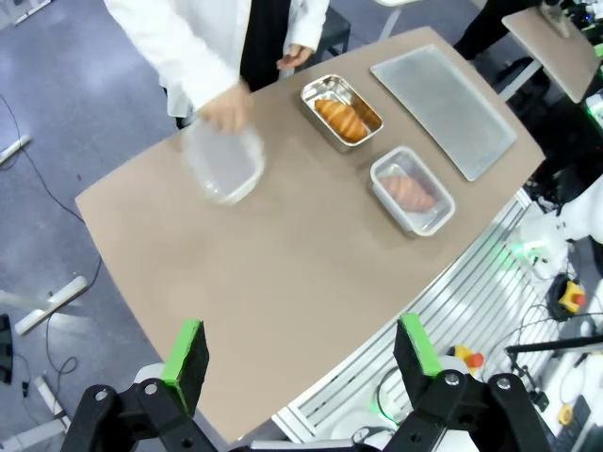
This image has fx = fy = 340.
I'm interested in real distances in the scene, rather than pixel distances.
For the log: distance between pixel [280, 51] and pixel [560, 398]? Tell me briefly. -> As the crow flies, pixel [280, 51] to pixel [560, 398] is 131.7 centimeters.
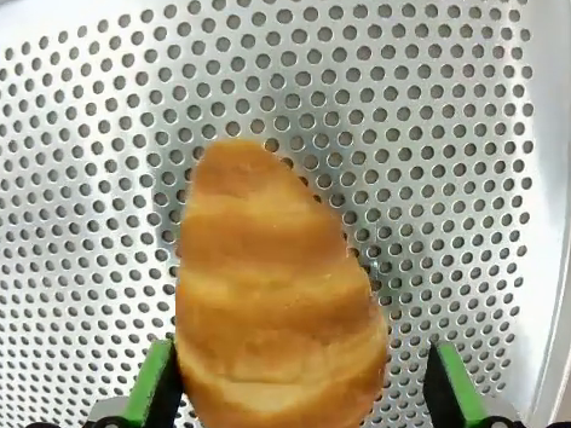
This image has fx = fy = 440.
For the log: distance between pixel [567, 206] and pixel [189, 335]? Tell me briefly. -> As the crow flies, pixel [567, 206] to pixel [189, 335] is 14.9 centimeters.
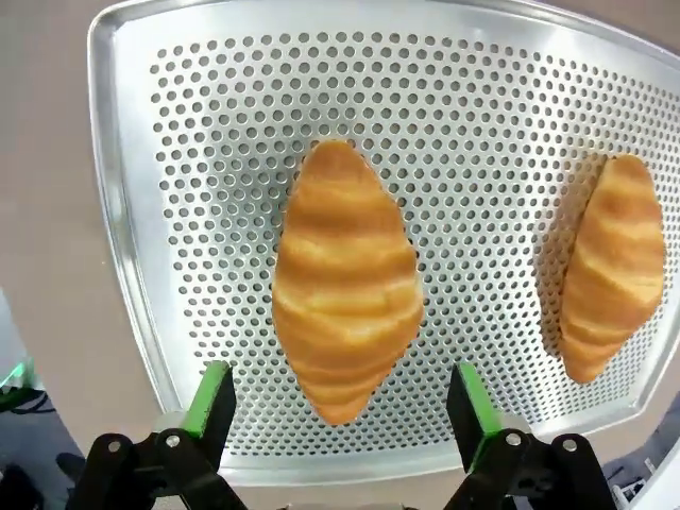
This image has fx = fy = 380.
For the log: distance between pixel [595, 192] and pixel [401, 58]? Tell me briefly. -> As the crow flies, pixel [595, 192] to pixel [401, 58] is 12.5 centimeters.
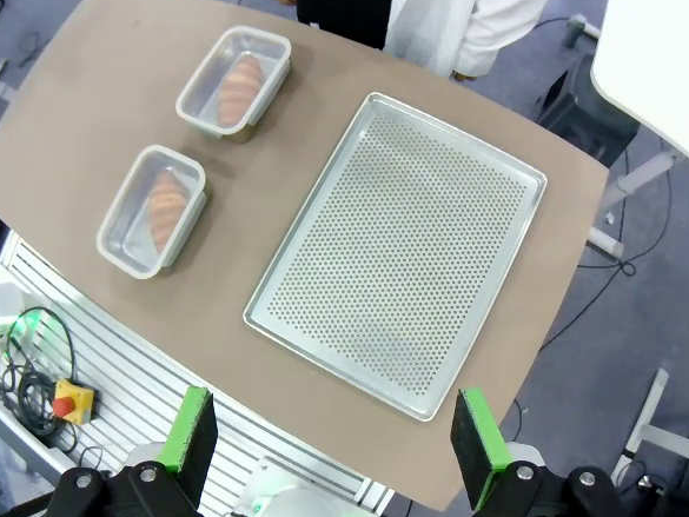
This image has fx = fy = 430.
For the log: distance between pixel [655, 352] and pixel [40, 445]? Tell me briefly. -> As the crow flies, pixel [655, 352] to pixel [40, 445] is 200.9 centimeters.
